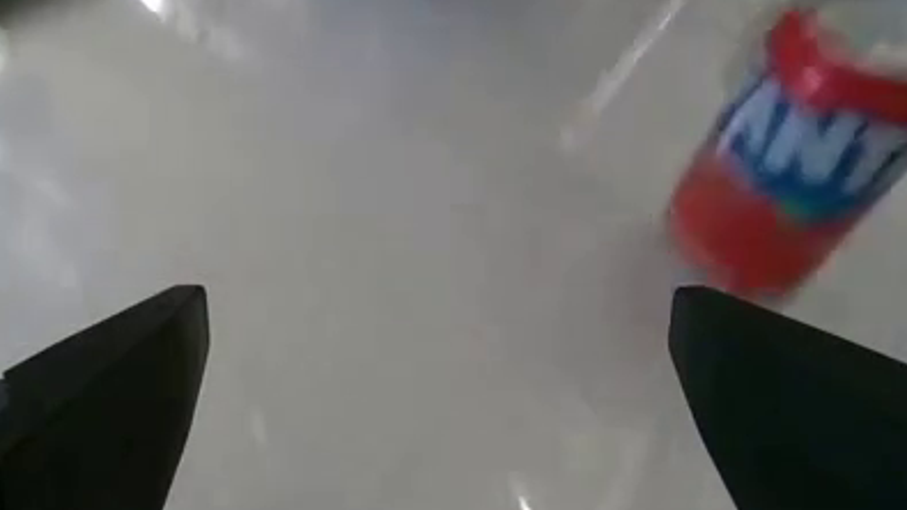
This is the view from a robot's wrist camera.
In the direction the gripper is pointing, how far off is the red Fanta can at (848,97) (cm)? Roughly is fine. about 14 centimetres
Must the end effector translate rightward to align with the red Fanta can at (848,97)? yes
